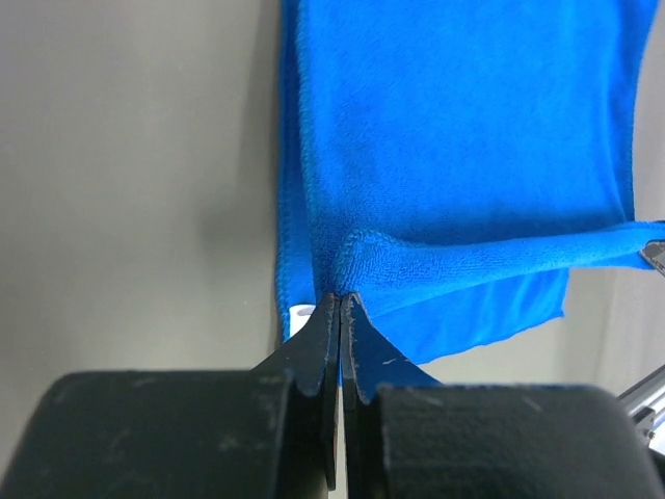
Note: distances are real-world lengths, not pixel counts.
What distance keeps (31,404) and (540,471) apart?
0.609 ft

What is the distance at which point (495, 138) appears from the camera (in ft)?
0.84

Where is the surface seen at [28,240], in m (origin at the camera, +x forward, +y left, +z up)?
(0.142, 0.110, 0.003)

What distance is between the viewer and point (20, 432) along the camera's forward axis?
153 millimetres

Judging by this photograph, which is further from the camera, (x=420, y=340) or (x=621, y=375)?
(x=621, y=375)

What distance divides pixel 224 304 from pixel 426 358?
5.83 inches

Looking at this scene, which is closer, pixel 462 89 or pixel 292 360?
pixel 292 360

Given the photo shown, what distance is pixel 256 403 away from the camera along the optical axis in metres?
0.03

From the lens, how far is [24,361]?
0.15 meters

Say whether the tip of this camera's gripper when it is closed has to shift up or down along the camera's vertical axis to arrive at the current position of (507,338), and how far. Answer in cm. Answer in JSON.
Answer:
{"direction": "down", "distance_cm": 5.2}

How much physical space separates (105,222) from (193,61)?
0.07 meters

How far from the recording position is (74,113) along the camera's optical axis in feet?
0.47

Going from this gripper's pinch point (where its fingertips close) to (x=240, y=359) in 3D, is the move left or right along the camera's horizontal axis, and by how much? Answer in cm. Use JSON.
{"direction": "left", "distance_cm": 4.9}

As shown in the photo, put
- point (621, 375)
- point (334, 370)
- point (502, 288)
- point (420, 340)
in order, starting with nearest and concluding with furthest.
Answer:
point (334, 370) < point (420, 340) < point (502, 288) < point (621, 375)

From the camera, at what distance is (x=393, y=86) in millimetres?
207

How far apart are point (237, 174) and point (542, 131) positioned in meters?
0.22

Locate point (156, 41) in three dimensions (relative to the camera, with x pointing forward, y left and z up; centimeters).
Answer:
(15.1, 6.8, 7.9)

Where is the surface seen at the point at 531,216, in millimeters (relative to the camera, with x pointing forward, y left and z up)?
(282, -136, 23)

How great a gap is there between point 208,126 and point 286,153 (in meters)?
0.04

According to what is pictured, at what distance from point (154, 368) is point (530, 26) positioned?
0.964 ft

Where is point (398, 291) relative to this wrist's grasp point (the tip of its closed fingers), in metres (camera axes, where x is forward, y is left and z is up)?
(0.022, -0.025, 0.002)

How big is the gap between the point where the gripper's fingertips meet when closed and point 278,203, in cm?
6.6

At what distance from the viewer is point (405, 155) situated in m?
0.22

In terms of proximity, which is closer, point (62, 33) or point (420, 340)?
point (62, 33)

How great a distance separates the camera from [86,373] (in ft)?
0.11

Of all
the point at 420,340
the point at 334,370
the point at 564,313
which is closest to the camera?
the point at 334,370

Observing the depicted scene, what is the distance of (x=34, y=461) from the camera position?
3.0 centimetres
